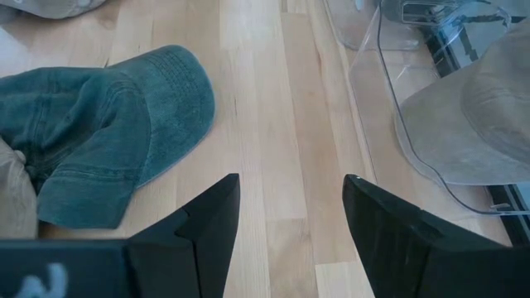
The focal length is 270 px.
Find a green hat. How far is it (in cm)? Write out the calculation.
Pixel: (102, 124)
Endpoints: (98, 69), (124, 212)
Size in pixels = √((124 − 98)² + (212 − 69)²) = 145 px
Actual size ≈ 15.4 cm
Depth = focal length × actual size / size in pixels = 270 × 15.4 / 145 = 28.7 cm
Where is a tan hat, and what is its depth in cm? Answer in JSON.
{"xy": [466, 115], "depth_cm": 28.8}
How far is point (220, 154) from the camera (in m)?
0.313
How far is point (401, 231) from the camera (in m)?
0.069
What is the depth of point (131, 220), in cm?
27.1
